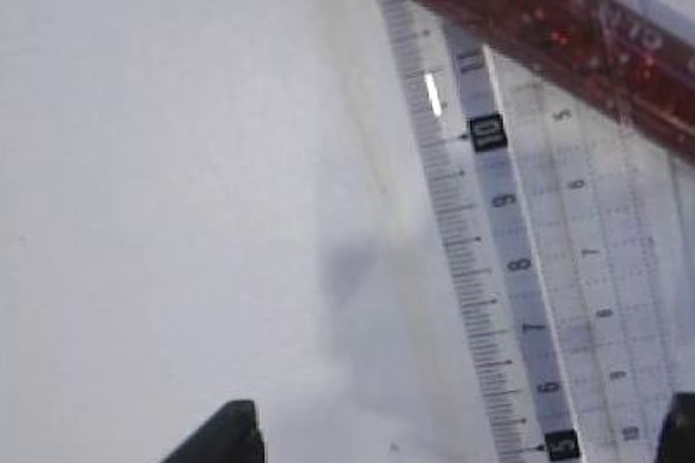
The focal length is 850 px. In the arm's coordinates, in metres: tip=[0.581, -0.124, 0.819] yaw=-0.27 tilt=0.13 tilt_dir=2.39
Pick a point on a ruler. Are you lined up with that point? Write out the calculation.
Ruler: at (540, 296)
Spot straight below the gripper: (464, 380)
Offset right in the picture ≈ 0.012 m
Offset up in the picture ≈ 0.015 m
Picture right, in the arm's axes = (cos(yaw), sin(yaw)) = (cos(-0.27), sin(-0.27)) = (0.964, -0.267)
Picture up, in the arm's axes = (-sin(yaw), cos(yaw)) = (0.267, 0.964)
Move = offset right × picture right + offset up × picture up = 0.012 × (0.964, -0.267) + 0.015 × (0.267, 0.964) = (0.016, 0.011) m
Goal = tip + move = (0.581, -0.124) + (0.016, 0.011) = (0.597, -0.113) m
Distance to move = √(0.016² + 0.011²) = 0.019 m
Lined up (within 0.02 m)? 0.019 < 0.02, so yes
